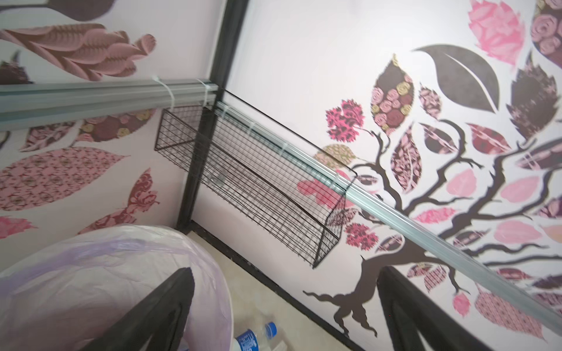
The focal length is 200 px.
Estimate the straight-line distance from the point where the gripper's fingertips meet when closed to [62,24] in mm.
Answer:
328

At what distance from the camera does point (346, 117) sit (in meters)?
0.416

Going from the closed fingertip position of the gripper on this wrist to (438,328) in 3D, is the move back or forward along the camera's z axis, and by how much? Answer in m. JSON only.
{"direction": "back", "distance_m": 0.035}

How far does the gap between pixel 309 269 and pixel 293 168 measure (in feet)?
1.038

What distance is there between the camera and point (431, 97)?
1.164 ft

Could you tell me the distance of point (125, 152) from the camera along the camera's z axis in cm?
36.2

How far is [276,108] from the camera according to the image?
455mm

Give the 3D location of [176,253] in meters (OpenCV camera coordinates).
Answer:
(-0.175, 0.132, 0.319)

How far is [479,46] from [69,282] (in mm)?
700

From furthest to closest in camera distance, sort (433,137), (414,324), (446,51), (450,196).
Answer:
(450,196) → (433,137) → (446,51) → (414,324)

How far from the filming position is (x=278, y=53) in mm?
412

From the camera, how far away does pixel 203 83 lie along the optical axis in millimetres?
419

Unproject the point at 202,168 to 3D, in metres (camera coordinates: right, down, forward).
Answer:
(-0.243, 0.004, 0.583)

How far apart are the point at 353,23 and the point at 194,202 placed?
62.4cm

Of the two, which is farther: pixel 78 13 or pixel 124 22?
pixel 124 22

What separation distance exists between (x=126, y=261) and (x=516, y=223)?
2.335 feet

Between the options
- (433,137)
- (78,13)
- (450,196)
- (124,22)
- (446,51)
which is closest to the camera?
(78,13)

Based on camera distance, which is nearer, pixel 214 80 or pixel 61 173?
pixel 61 173

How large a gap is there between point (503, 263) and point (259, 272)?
61.8cm

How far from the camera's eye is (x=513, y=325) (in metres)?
0.464

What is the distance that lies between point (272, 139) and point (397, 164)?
276 millimetres

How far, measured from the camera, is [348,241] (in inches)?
20.97

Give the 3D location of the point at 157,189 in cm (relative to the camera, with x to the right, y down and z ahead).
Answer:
(-32.4, 5.2, 49.9)

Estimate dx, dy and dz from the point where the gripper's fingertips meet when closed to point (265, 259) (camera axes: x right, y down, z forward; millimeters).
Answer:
(-63, 235, 557)

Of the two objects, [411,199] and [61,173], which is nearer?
[61,173]

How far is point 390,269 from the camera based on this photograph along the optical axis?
8.7cm

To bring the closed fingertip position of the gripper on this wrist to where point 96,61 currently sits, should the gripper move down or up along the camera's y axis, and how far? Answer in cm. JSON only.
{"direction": "up", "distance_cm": 17.9}
